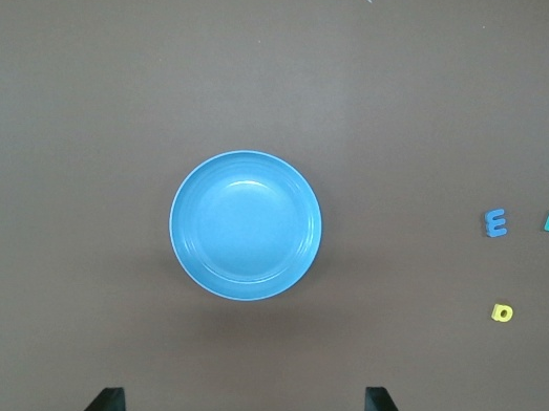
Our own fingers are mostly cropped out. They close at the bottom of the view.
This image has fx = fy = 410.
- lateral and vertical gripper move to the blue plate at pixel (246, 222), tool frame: Left by 2.5 cm, up by 5.5 cm
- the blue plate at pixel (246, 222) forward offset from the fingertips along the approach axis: 38.9 cm
